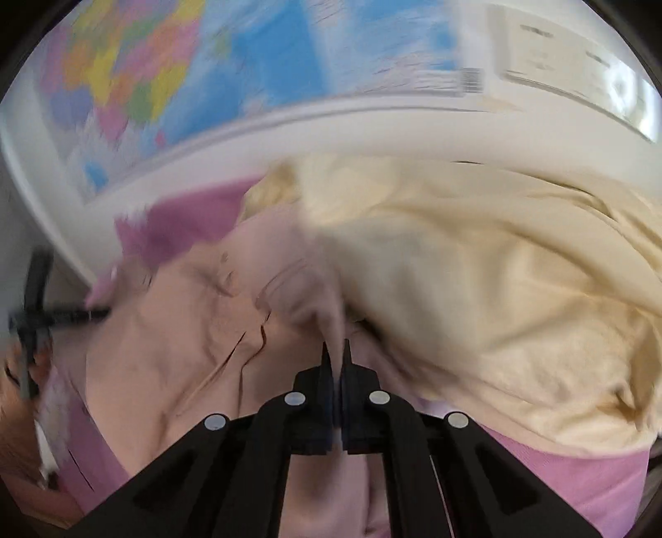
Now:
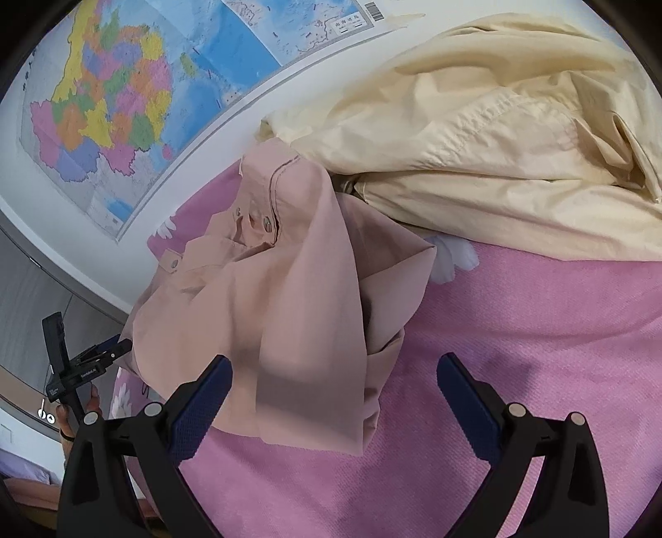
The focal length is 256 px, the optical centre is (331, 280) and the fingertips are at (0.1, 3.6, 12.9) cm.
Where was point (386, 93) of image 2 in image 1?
[469, 235]
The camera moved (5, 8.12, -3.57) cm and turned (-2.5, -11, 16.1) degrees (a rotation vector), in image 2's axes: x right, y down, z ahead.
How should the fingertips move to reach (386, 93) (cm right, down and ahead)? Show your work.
Same point in image 1: (469, 235)
Lens distortion: large, but it has little effect on this depth
Corrected for the turn = (469, 235) rotated by (2.5, 11, -16.1) degrees = (519, 167)
Shift in x = 519 − 386 = 133 px
Pixels from centre = 519 − 331 = 188 px
Depth = (focal length × move right − pixels from centre × move ahead) / shift = (256 × 5 − 188 × (-3.57)) / 133 = (1280 − (-671.16)) / 133 = 1951.16 / 133 = 14.7 cm
Right of the camera ≈ 4.1 cm
Down from the camera ≈ -13.7 cm
From the fingertips = (right, down, depth) − fingertips = (4.1, -13.7, 14.7) − (0.1, 3.6, 12.9) = (4.0, -17.3, 1.8) cm
If I closed now, would that point be between the fingertips? no
